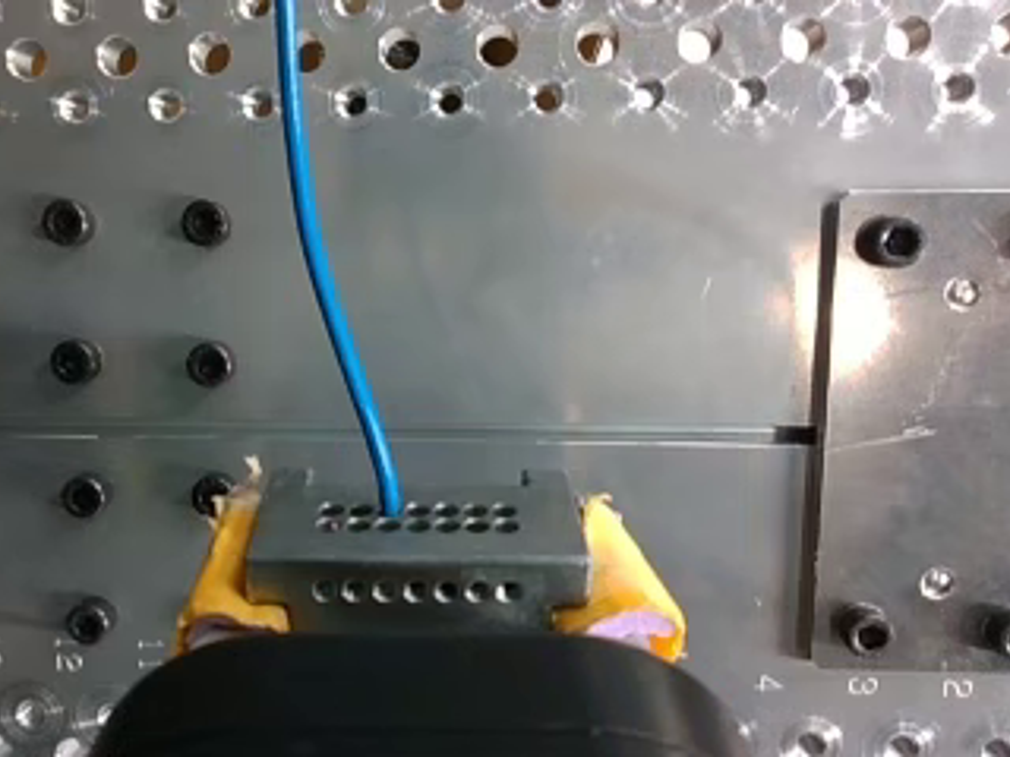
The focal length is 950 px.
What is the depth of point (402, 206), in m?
0.201
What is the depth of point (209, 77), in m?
0.201
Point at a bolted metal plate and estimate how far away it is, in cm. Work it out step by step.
Position in the image: (942, 496)
Endpoints: (935, 666), (952, 194)
Span in pixels = sqrt((952 - 935)^2 + (666 - 194)^2) = 472 px
Actual span ≈ 9.8 cm
Distance from the camera = focal length * actual span / span in pixels = 950 * 9.8 / 472 = 19.7 cm
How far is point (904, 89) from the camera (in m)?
0.189
